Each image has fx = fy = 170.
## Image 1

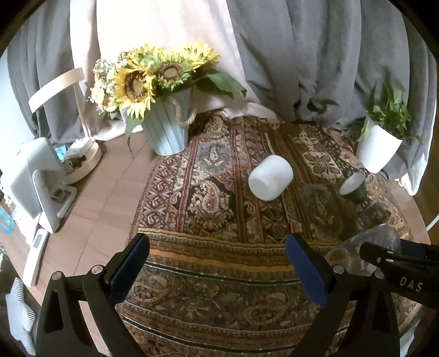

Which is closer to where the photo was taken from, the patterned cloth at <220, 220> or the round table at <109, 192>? patterned cloth
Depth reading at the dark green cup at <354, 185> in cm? 26.9
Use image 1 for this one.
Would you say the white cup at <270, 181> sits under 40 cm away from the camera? Yes.
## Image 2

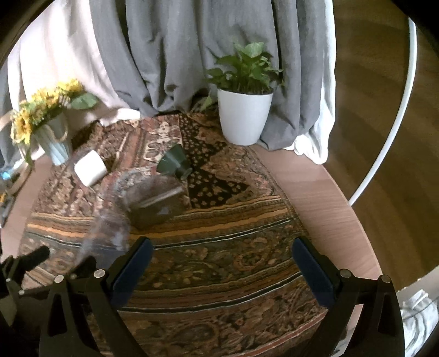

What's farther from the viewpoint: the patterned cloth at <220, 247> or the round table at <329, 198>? round table
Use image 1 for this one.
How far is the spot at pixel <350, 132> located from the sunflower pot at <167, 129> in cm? 57.3
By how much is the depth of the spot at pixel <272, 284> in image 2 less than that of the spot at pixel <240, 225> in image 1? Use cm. 6.8
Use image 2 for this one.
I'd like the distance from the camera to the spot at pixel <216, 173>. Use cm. 36.1
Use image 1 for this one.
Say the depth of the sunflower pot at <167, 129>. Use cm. 34.8
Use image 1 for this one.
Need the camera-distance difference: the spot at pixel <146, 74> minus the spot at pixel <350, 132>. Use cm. -22.5
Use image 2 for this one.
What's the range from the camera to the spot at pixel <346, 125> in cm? 30.4
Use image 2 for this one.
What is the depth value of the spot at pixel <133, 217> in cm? 22.4
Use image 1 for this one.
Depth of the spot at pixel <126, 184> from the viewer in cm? 34.4
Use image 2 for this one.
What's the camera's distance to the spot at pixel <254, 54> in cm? 30.1
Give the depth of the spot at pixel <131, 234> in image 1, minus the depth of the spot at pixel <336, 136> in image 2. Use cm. -8.7
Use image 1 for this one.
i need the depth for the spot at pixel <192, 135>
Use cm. 47.2
